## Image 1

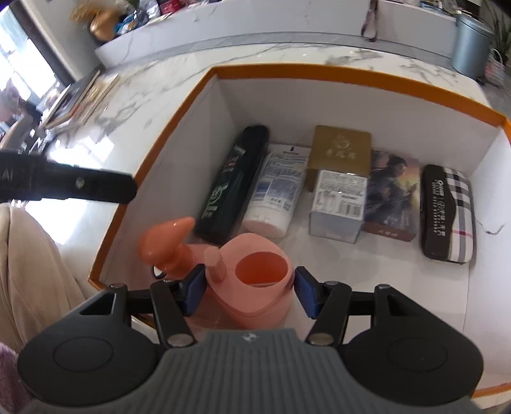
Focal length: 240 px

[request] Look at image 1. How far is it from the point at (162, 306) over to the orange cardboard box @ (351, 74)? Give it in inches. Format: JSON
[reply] {"estimate_in": 8}
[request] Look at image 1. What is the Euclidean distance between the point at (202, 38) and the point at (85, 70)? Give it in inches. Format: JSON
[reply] {"estimate_in": 59}
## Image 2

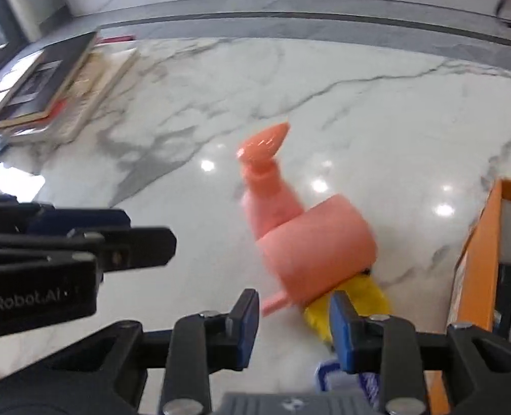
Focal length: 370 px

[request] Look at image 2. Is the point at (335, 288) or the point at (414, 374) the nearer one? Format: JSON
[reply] {"estimate": "point at (414, 374)"}
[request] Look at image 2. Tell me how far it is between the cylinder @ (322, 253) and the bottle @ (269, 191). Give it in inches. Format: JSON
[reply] {"estimate_in": 2}
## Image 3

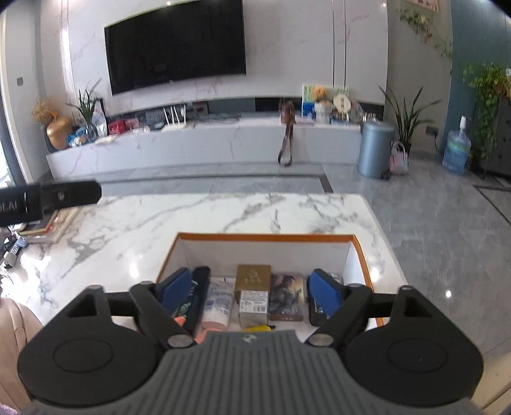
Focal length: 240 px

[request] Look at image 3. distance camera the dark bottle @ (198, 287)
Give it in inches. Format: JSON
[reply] {"estimate_in": 15}
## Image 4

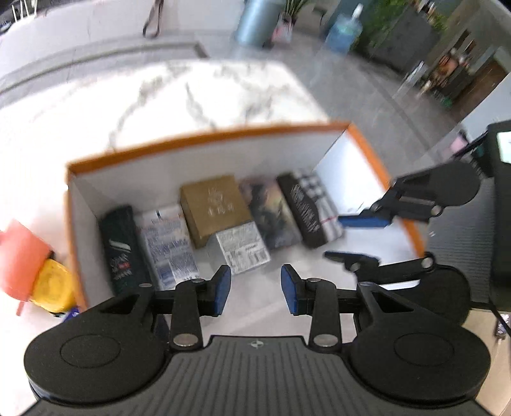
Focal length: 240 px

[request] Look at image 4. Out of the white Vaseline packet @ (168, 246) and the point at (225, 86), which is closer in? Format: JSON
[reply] {"estimate": "white Vaseline packet @ (168, 246)"}
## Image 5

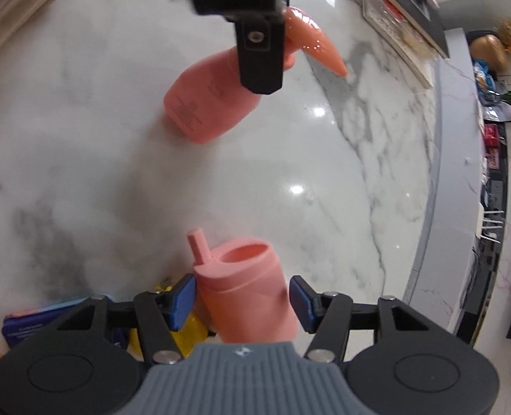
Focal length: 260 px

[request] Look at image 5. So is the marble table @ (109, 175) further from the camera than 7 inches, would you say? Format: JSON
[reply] {"estimate": false}
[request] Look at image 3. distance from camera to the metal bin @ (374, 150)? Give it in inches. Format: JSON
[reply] {"estimate_in": 59}
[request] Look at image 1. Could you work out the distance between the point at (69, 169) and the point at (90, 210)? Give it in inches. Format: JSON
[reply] {"estimate_in": 11}
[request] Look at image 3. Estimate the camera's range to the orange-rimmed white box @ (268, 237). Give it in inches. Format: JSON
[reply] {"estimate_in": 15}
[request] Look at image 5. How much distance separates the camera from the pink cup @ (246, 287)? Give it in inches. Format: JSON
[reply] {"estimate_in": 5}
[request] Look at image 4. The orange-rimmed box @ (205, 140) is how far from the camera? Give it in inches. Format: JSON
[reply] {"estimate_in": 7}
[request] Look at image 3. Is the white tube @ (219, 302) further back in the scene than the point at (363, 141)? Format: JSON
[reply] {"estimate": false}
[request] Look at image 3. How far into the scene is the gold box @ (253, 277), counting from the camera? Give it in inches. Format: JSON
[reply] {"estimate_in": 15}
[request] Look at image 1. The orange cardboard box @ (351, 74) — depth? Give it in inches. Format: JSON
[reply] {"estimate_in": 6}
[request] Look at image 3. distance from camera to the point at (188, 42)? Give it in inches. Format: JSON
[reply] {"estimate_in": 57}
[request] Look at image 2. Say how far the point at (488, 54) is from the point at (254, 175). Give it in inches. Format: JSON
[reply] {"estimate_in": 49}
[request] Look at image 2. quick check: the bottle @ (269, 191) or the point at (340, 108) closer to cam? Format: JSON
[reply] {"estimate": "bottle @ (269, 191)"}
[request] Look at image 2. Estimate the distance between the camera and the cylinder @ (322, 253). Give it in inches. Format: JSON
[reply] {"estimate_in": 10}
